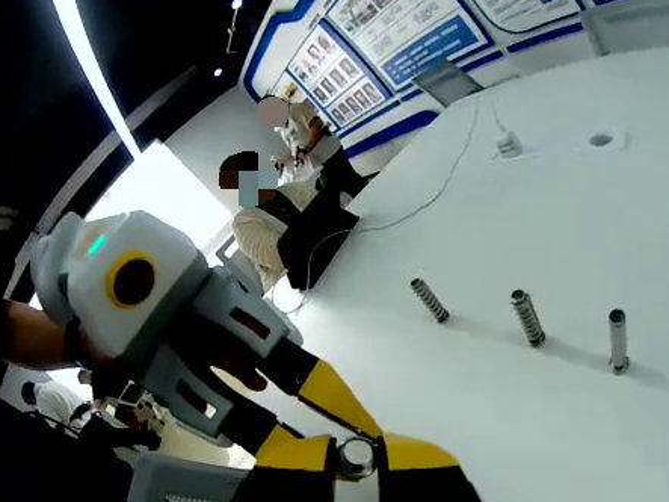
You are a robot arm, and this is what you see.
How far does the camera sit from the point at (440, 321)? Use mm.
316 mm.
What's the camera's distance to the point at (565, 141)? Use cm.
38.9 cm.
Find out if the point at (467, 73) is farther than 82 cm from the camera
Yes.
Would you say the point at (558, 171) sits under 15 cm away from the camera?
No.
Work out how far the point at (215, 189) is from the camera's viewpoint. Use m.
4.266 m.
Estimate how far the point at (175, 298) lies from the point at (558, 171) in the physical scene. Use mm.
460 mm.
